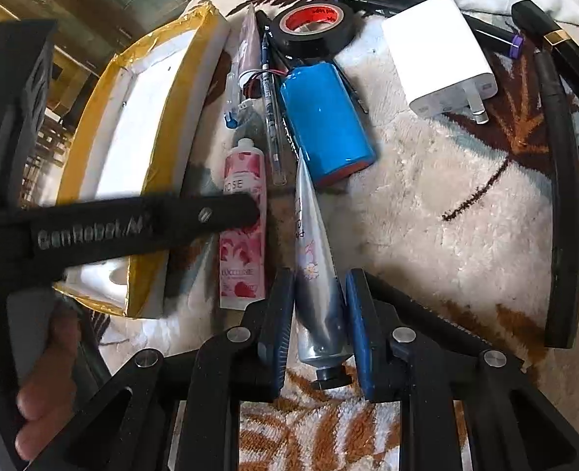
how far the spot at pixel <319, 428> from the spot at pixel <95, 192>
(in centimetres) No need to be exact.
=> Roughly 34 centimetres in a straight line.
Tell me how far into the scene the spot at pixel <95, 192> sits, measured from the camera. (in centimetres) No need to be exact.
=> The depth is 31 centimetres.
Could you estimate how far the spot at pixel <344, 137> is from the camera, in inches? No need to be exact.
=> The camera is 6 inches from the spot at pixel <344, 137>.
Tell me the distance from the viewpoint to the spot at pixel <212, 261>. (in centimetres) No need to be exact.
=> Somewhere near 19 centimetres.
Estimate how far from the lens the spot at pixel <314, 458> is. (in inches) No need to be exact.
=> About 4 inches.
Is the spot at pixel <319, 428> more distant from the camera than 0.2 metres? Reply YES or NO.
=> NO
